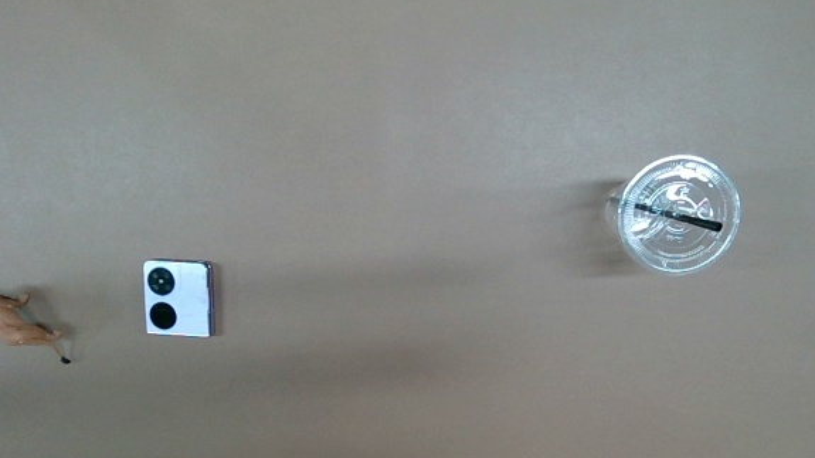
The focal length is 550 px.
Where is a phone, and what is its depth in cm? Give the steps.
Location: (179, 298)
Edges: (178, 260), (178, 335)
Apparent span = 335 - 260 = 75 px
Actual span ~ 8.6 cm
Distance = focal length * actual span / apparent span = 550 * 8.6 / 75 = 63.1 cm
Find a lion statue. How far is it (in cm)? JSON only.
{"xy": [12, 326], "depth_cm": 61.4}
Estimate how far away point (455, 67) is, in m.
0.571
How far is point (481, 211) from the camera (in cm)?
59.5
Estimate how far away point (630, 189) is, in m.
0.459
